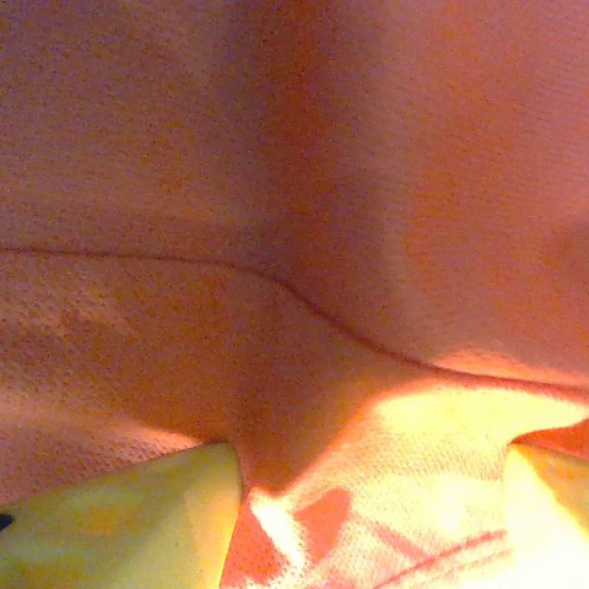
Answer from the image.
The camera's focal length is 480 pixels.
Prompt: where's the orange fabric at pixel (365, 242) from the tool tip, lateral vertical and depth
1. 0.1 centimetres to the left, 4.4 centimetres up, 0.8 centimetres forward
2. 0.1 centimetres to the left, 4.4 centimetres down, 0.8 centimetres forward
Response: 1.

